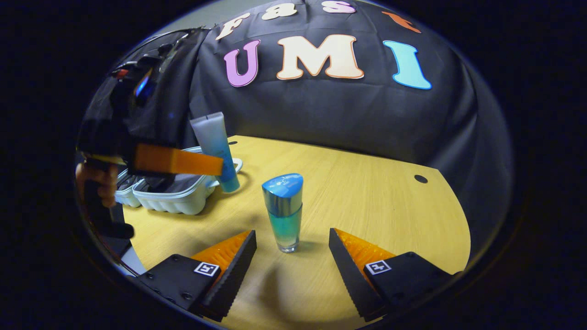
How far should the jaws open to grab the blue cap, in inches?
roughly 1.5in
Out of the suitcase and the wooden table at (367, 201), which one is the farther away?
the wooden table
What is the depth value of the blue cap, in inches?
roughly 5.8in
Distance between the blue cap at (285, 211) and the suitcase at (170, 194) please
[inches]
roughly 9.6in
